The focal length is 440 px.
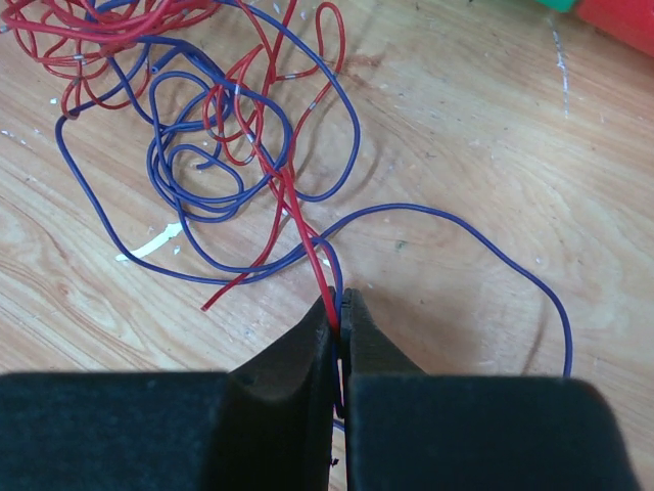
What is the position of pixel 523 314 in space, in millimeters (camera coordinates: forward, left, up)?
(141, -65, -23)

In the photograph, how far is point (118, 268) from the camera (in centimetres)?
17.9

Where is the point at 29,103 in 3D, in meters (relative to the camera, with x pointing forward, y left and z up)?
(0.190, 0.123, 0.059)

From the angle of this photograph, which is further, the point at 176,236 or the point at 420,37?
the point at 176,236

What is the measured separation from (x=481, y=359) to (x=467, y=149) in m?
0.071

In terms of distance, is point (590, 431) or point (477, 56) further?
point (477, 56)

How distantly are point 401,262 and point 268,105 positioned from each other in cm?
7.3

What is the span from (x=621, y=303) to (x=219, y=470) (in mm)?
142

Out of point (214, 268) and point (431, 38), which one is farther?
point (214, 268)

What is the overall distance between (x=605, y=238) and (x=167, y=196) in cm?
15.7

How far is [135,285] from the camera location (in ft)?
0.582

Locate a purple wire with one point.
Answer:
(468, 227)

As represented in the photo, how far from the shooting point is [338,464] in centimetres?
5.9

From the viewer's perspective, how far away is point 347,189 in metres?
0.156

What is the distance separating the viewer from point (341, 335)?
10.5cm

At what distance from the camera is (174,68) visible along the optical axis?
0.567ft

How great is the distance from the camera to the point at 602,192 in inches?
5.31

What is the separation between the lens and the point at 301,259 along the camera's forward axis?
0.160m
